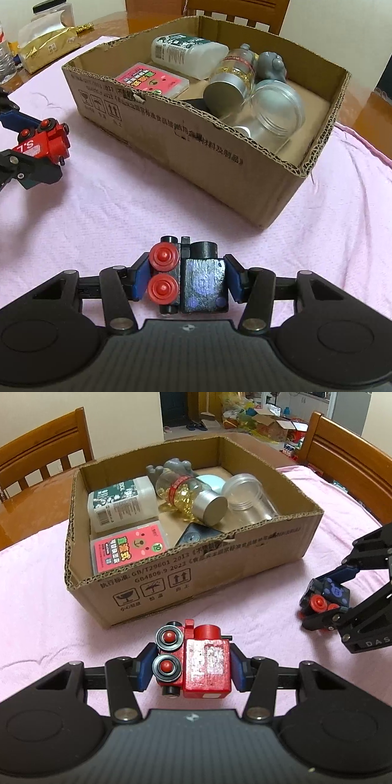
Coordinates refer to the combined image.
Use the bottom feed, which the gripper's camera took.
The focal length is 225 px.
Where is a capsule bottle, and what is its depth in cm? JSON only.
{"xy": [192, 498], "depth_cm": 24.0}
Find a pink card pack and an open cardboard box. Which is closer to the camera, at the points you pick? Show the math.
Pink card pack: pixel (130, 546), depth ≈ 23.6 cm
Open cardboard box: pixel (195, 570), depth ≈ 19.2 cm
Compare the depths: 19.2 < 23.6
Closer to the camera: open cardboard box
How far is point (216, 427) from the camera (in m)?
2.720
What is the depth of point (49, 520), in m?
0.320
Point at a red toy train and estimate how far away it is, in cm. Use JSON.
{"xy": [195, 663], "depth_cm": 13.0}
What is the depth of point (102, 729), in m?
0.051
